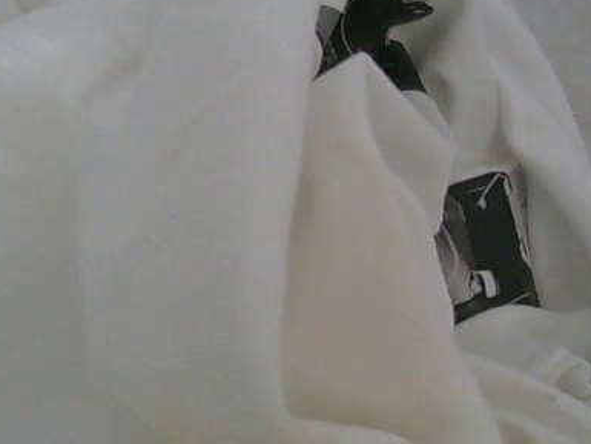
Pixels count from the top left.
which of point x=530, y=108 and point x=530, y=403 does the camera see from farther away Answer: point x=530, y=108
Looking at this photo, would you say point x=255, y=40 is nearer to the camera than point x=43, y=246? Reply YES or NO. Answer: YES
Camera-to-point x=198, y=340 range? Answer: roughly 8.3 centimeters
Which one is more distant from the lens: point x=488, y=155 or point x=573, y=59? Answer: point x=573, y=59
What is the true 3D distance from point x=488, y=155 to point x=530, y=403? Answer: roughly 8.7 centimeters
